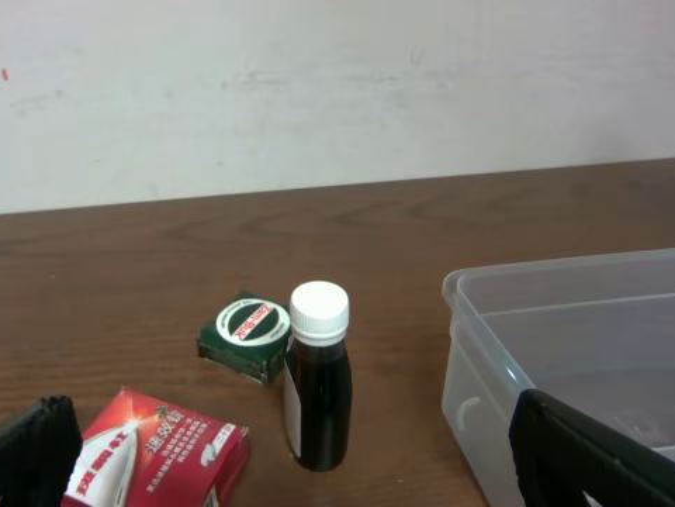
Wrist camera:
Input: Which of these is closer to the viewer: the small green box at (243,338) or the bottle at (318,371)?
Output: the bottle
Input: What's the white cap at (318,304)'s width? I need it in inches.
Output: approx. 1.1 inches
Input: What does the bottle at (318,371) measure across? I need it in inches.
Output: approx. 1.4 inches
